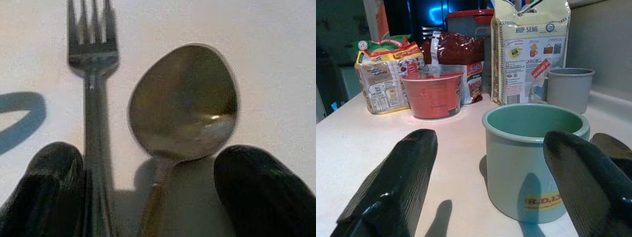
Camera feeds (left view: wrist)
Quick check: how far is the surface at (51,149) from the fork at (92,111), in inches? It comes to 1.6 in.
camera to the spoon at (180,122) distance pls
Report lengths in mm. Looks like 125 mm.
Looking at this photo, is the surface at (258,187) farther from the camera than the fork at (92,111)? No.
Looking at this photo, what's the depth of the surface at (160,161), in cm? The surface at (160,161) sits about 11.4 cm away.
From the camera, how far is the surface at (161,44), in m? The surface at (161,44) sits about 0.177 m away.
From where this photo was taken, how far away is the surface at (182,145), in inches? Estimated at 4.6 in.
